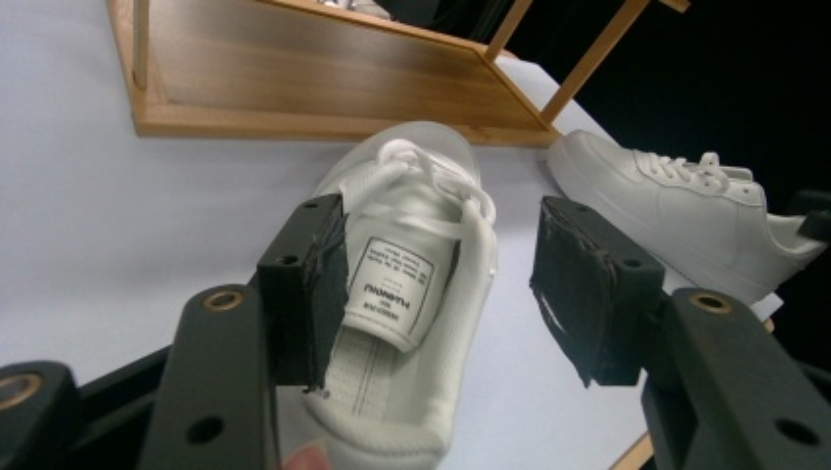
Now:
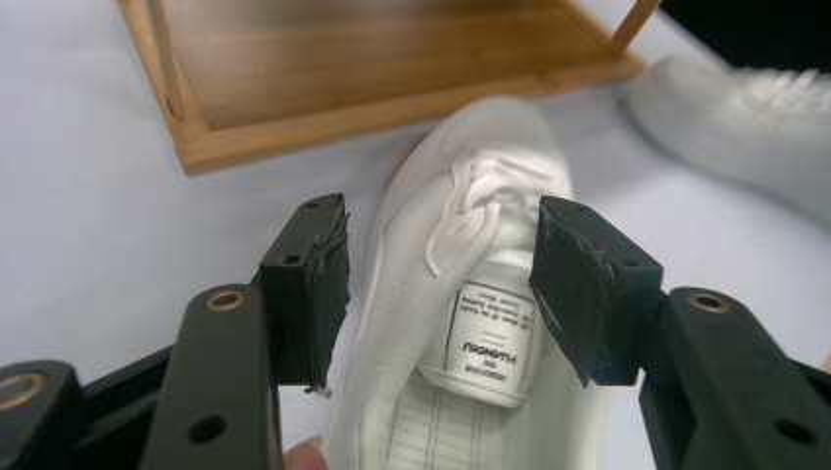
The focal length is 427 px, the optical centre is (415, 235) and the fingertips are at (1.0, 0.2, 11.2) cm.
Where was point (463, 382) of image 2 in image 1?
[360, 317]
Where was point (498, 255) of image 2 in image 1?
[406, 219]
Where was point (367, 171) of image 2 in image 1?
[307, 167]
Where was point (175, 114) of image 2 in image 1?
[138, 84]
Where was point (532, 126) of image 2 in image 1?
[456, 145]
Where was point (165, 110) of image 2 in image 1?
[129, 80]
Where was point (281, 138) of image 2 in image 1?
[235, 123]
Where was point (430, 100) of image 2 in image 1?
[375, 124]
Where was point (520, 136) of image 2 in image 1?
[445, 148]
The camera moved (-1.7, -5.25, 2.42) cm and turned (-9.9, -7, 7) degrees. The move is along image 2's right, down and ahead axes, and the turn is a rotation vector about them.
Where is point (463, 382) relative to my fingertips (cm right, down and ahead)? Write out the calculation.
Same point in image 1: (360, 317)
Lens distortion: small
Without the rotation = (360, 317) rotated by (9.9, 7, -7) degrees = (419, 245)
Shift in y = 245 - 382 = -137 px
Pixels from centre = 245 - 235 = 10 px
Depth = (focal length · move down - pixels from centre · move ahead) / shift = (427 · (-5.25) - 10 · 2.42) / (-137) = (-2241.75 - 24.2) / (-137) = -2265.95 / (-137) = 16.5 cm
Right of the camera = (x - centre x) · depth / focal length = (463 - 415) · 16.5 / 427 = 1.9 cm
Down from the camera = (y - centre y) · depth / focal length = (382 - 235) · 16.5 / 427 = 5.7 cm
From the fingertips = (right, down, depth) - fingertips = (1.9, 5.7, 16.5) - (1.0, 0.2, 11.2) = (0.9, 5.5, 5.3) cm
Would the fingertips close on that exact spot? no
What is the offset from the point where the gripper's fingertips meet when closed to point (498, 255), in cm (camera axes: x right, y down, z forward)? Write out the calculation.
Same point in image 1: (406, 219)
Lens distortion: small
Without the rotation = (406, 219) rotated by (9.9, 7, -7) degrees = (452, 142)
Shift in y = 142 - 255 = -113 px
Pixels from centre = 142 - 235 = -93 px
Depth = (focal length · move down - pixels from centre · move ahead) / shift = (427 · (-5.25) - (-93) · 2.42) / (-113) = (-2241.75 - (-225.06)) / (-113) = -2016.69 / (-113) = 17.8 cm
Right of the camera = (x - centre x) · depth / focal length = (498 - 415) · 17.8 / 427 = 3.5 cm
Down from the camera = (y - centre y) · depth / focal length = (255 - 235) · 17.8 / 427 = 0.8 cm
From the fingertips = (right, down, depth) - fingertips = (3.5, 0.8, 17.8) - (1.0, 0.2, 11.2) = (2.5, 0.6, 6.6) cm
Would the fingertips close on that exact spot? no
